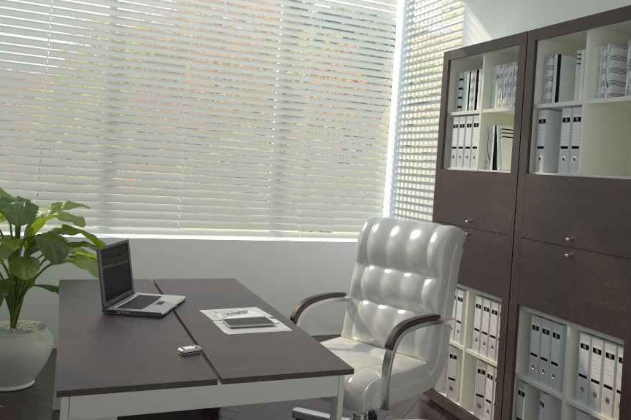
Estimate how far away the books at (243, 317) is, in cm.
296.6
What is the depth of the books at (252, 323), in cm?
287.9
